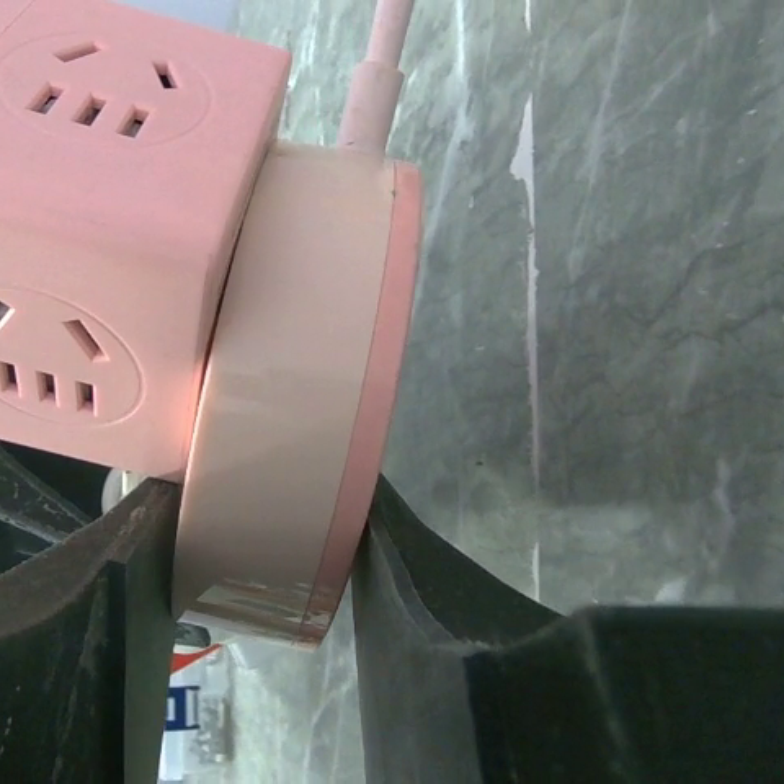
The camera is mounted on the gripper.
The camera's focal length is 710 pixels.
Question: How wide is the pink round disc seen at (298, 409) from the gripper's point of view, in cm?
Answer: 2.8 centimeters

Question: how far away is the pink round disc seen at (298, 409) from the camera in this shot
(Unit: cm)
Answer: 10.7 centimeters

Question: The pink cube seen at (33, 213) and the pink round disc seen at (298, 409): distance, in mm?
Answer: 47 millimeters

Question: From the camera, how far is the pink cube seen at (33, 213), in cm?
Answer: 9.7 centimeters

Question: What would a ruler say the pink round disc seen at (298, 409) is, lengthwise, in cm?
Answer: 8.8 centimeters

